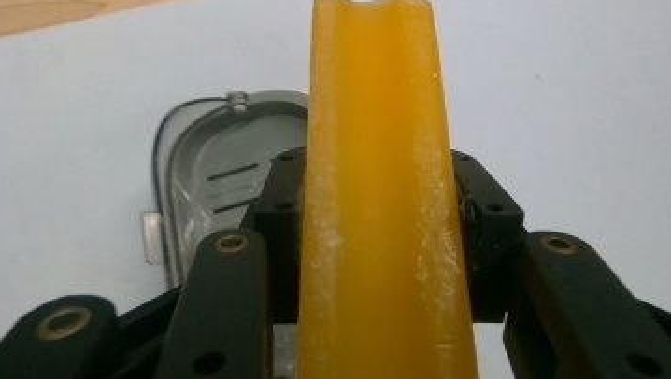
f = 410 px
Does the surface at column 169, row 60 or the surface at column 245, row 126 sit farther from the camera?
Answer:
surface at column 169, row 60
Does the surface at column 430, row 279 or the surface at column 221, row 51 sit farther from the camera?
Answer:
surface at column 221, row 51
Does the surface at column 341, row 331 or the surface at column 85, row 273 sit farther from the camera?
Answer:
surface at column 85, row 273
